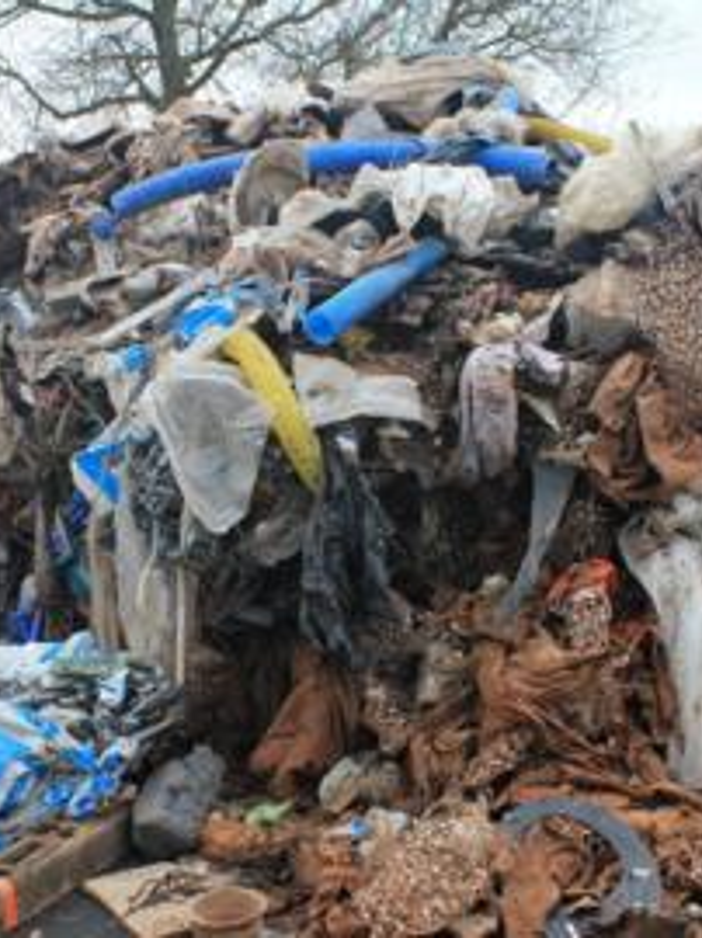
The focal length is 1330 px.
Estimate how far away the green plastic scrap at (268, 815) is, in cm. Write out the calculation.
Opposite edges: (244, 814), (291, 813)
Actual span ≈ 16.5 cm
Span in the image = √((291 - 244)² + (814 - 813)²) = 47 px
Distance = focal length · actual span / span in the image = 1330 · 16.5 / 47 = 466.9 cm
